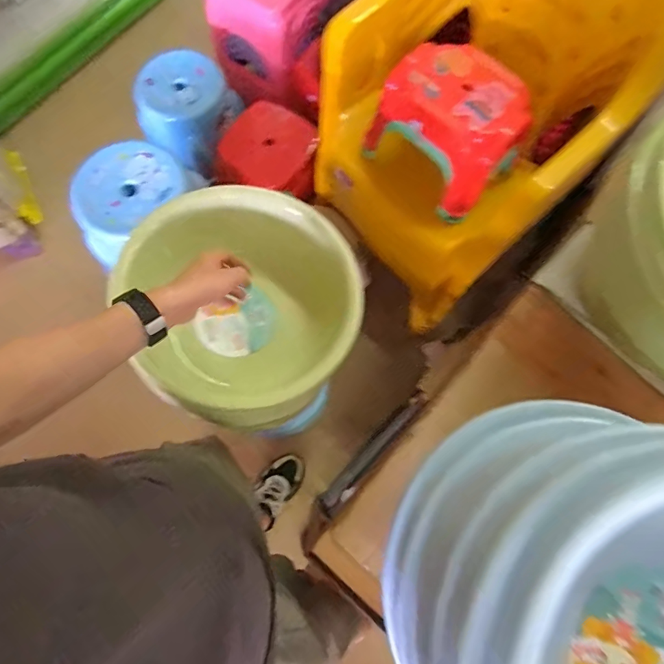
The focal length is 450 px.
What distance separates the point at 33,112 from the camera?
66.87 inches

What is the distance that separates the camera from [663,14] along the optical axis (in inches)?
30.00

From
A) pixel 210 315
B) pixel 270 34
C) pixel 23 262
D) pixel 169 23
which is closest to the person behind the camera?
pixel 210 315

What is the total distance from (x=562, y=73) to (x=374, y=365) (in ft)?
2.79

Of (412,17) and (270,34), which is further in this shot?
(270,34)

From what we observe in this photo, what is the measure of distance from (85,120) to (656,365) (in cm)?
210.8

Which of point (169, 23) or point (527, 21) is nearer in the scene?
point (527, 21)

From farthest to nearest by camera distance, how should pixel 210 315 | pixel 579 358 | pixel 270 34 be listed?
pixel 270 34
pixel 210 315
pixel 579 358

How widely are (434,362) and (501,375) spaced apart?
463mm

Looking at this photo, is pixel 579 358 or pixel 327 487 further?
pixel 327 487

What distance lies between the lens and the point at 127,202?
96.4 centimetres

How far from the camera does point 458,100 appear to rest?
0.80 metres

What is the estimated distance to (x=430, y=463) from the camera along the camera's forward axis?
0.51m

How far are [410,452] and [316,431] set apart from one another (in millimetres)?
776

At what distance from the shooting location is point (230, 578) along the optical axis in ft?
1.55

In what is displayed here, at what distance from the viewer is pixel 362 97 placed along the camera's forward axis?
0.99 metres

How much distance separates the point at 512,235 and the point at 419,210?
0.701ft

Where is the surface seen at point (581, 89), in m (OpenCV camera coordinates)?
(0.509, -0.494, 0.910)

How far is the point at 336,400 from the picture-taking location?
140.3 cm

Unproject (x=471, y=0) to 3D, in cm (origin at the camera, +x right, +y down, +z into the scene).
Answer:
(30.6, -73.0, 98.4)

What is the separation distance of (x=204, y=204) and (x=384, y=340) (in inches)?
30.87

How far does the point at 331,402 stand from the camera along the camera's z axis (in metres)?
1.41

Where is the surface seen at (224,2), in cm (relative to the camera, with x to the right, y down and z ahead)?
(-32.3, -99.4, 134.7)
